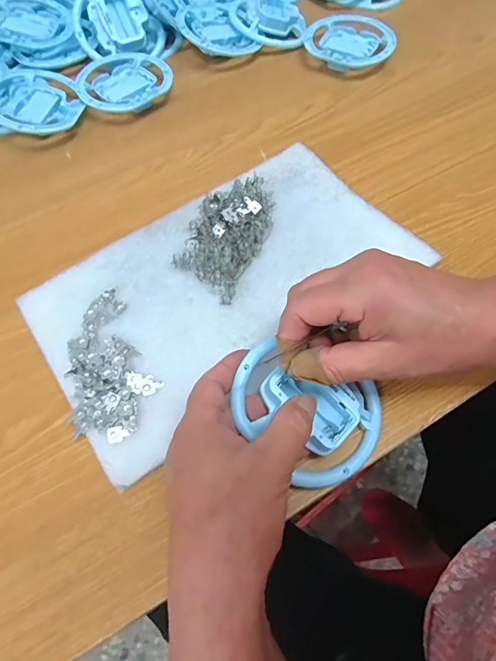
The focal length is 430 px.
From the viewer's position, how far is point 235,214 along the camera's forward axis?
0.381m

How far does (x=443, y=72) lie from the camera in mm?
509

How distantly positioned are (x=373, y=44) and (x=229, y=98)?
0.626ft

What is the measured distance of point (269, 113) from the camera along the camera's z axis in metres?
0.481

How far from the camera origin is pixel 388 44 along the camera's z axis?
51.1 cm

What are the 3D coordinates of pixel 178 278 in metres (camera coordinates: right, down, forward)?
(-0.058, -0.044, 0.356)

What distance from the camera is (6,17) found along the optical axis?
0.524 m

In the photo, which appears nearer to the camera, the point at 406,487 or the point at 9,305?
the point at 9,305

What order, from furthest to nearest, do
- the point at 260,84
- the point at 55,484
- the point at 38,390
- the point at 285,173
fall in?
the point at 260,84
the point at 285,173
the point at 38,390
the point at 55,484

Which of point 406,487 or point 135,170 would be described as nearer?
point 135,170

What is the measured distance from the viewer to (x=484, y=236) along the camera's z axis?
1.260ft

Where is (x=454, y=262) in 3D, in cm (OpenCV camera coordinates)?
(17.8, -5.9, 36.9)

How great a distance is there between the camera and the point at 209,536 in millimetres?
197

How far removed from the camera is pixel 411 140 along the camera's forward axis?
45.5 centimetres

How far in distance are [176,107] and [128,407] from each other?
366 millimetres

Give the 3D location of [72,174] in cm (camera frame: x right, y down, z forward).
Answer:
(-18.0, -16.1, 43.9)

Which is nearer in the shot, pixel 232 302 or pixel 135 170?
pixel 232 302

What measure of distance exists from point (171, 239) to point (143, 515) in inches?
8.89

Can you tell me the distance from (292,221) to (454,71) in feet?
1.043

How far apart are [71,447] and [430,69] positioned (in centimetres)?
56.8

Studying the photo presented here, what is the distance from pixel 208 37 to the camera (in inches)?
20.39

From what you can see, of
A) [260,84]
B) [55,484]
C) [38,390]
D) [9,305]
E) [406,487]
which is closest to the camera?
[55,484]

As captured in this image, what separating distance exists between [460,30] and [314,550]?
64.5 cm
